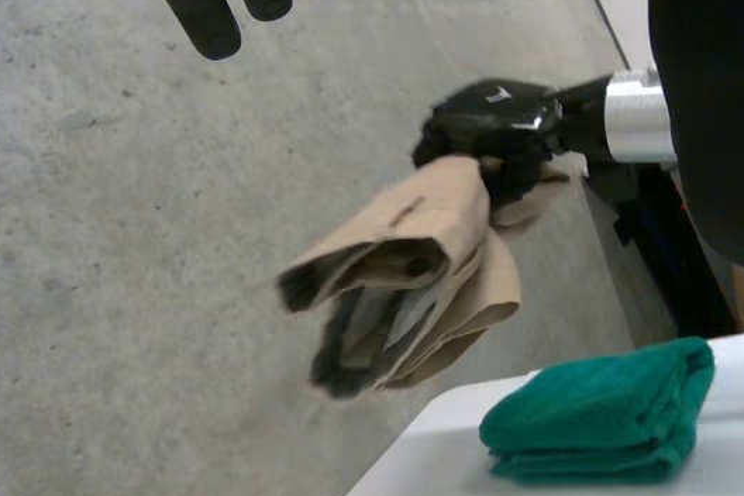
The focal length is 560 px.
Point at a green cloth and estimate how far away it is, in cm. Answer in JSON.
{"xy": [602, 413], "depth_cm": 52.0}
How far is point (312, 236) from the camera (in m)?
0.844
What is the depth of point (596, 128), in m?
0.396
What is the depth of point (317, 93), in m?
0.959
